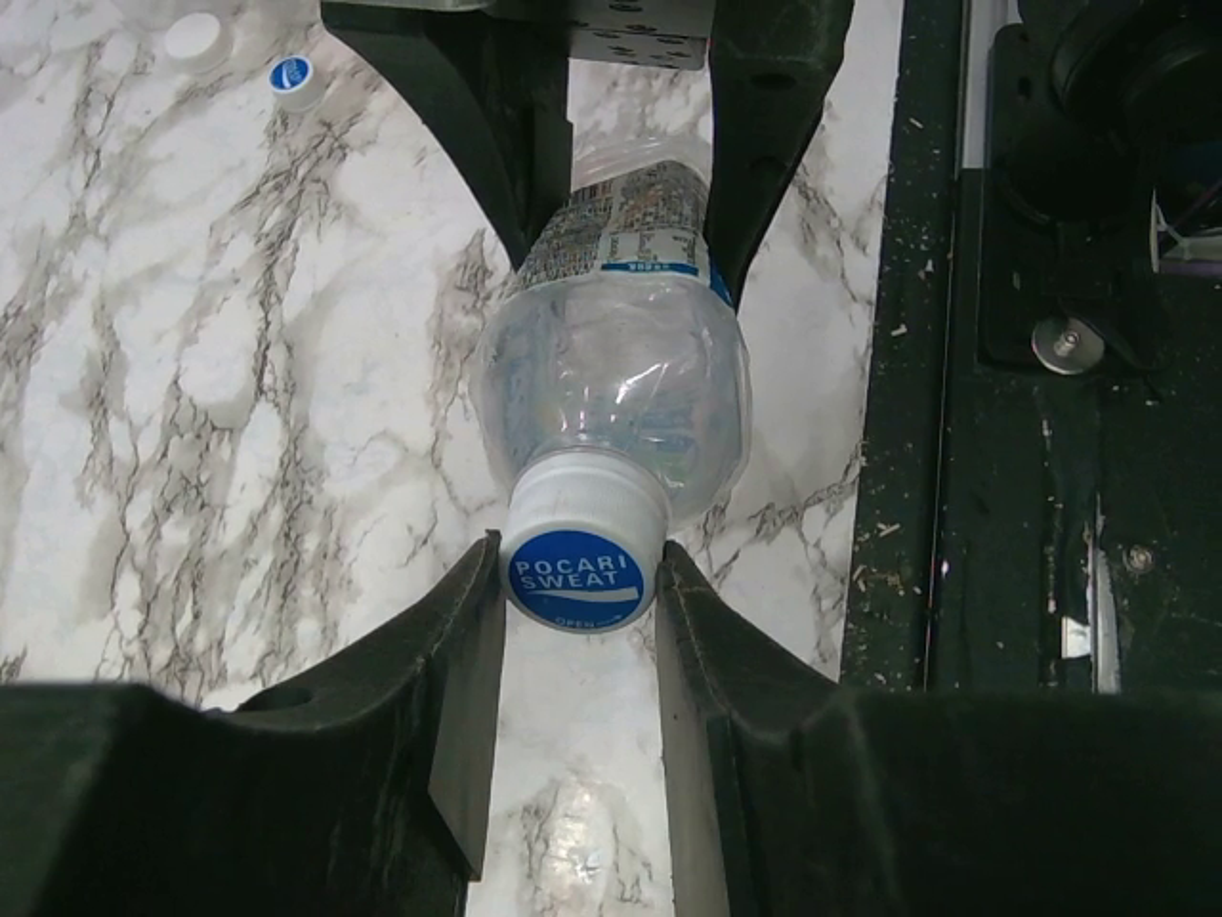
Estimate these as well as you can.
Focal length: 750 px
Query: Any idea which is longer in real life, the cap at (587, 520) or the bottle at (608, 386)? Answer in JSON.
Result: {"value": "bottle"}
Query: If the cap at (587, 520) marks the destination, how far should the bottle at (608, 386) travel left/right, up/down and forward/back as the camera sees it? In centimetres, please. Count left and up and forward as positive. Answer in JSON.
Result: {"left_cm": 0.3, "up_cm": -2.5, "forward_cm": -2.2}
